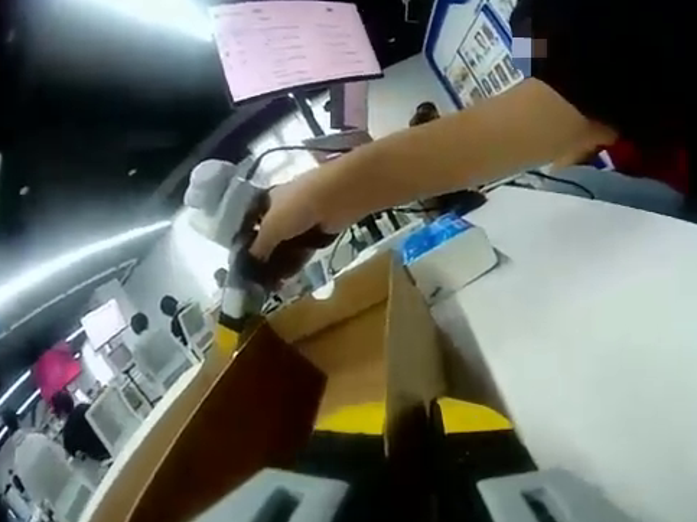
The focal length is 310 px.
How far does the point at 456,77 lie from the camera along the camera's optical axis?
9.798ft

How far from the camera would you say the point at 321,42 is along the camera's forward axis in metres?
0.787

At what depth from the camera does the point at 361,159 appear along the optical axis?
8.82 inches

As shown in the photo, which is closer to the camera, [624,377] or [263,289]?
[624,377]

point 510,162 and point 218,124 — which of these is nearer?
point 510,162

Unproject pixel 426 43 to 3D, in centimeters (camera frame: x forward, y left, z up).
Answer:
(308.9, -85.1, 282.0)

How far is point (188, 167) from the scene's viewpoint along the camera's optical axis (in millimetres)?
3563

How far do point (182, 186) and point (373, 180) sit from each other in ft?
14.721

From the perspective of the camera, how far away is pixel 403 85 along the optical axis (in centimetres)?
340.5

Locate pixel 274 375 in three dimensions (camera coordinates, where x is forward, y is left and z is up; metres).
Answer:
(0.253, 0.069, -0.100)

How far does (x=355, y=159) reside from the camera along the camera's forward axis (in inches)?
8.89

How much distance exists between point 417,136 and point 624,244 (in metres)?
0.206

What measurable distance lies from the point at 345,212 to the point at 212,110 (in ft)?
11.631

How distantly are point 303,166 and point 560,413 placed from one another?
13.630 feet

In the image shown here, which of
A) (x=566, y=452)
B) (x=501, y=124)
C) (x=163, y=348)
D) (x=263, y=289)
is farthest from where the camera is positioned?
(x=163, y=348)

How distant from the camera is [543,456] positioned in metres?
0.099

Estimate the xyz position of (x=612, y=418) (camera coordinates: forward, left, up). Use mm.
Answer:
(87, -120, -76)

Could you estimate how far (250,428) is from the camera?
0.639 feet

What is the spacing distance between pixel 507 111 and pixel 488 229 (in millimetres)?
274

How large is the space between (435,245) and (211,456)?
0.933 feet

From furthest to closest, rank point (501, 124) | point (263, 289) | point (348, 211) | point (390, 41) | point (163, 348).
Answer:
point (390, 41)
point (163, 348)
point (263, 289)
point (348, 211)
point (501, 124)

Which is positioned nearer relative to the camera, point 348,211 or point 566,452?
point 566,452

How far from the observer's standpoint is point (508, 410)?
0.140m
